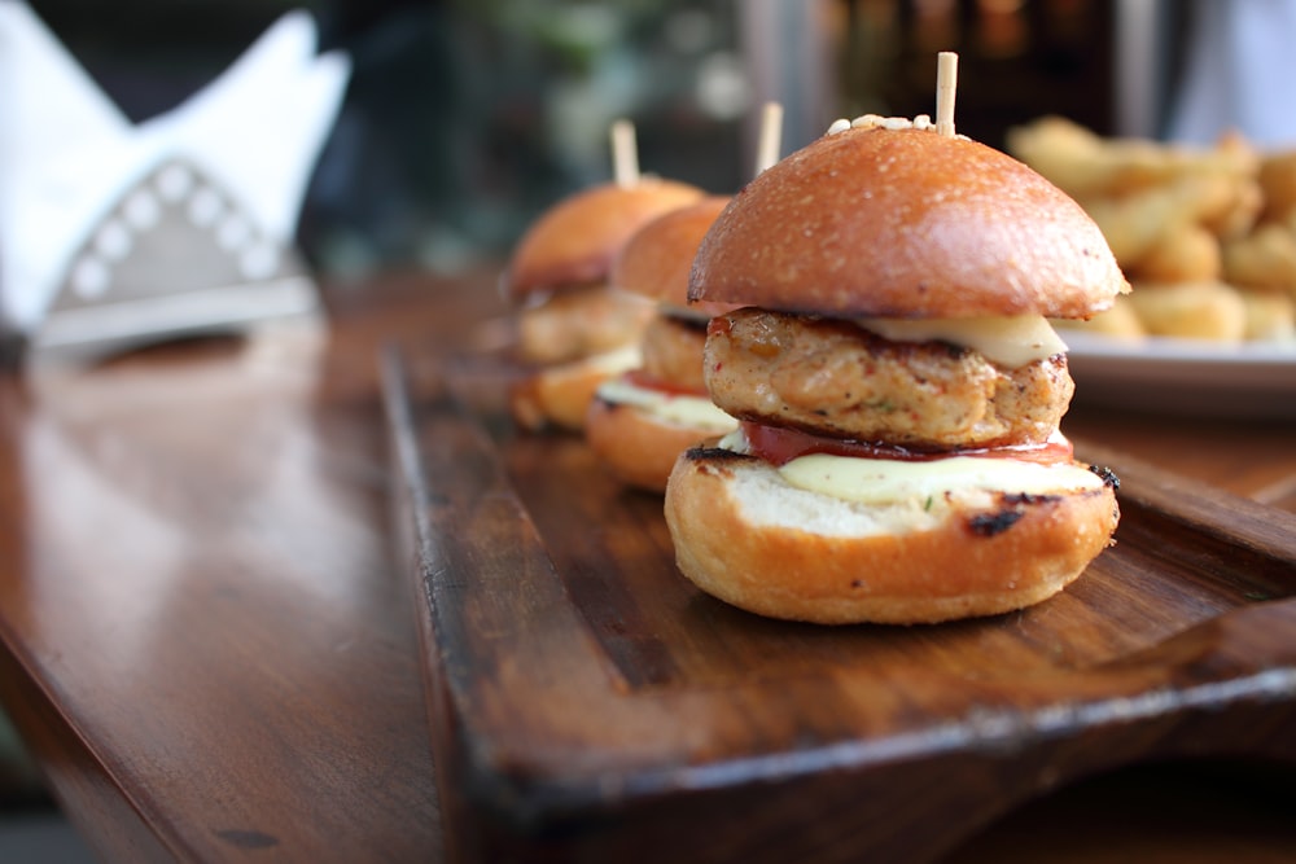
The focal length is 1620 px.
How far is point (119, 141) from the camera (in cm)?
57.0
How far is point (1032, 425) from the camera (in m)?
0.253
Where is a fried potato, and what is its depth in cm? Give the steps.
Pixel: (1120, 158)
Edge pixels: (1008, 150), (1257, 169)
Size in the image = √((1257 − 1008)² + (169 − 150)²) = 250 px
True size ≈ 6.7 cm
Depth = focal length × true size ÷ size in the image = 1620 × 6.7 ÷ 250 = 43.4 cm
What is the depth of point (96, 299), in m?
0.573
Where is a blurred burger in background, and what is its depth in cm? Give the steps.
Pixel: (579, 295)
Edge pixels: (533, 428), (624, 171)
Size in the image = √((624 − 533)² + (428 − 171)²) = 273 px
True size ≈ 6.7 cm
Depth = focal length × true size ÷ size in the image = 1620 × 6.7 ÷ 273 = 39.8 cm
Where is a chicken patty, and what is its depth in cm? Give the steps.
Pixel: (878, 384)
Edge pixels: (704, 358), (1064, 412)
Size in the image = √((1064 − 704)² + (412 − 358)²) = 364 px
True size ≈ 5.6 cm
Depth = focal length × true size ÷ size in the image = 1620 × 5.6 ÷ 364 = 24.9 cm
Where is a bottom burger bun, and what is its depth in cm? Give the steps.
Pixel: (875, 544)
Edge pixels: (673, 536), (1108, 544)
Size in the image = √((1108 − 673)² + (544 − 536)²) = 435 px
True size ≈ 6.5 cm
Depth = focal length × true size ÷ size in the image = 1620 × 6.5 ÷ 435 = 24.2 cm
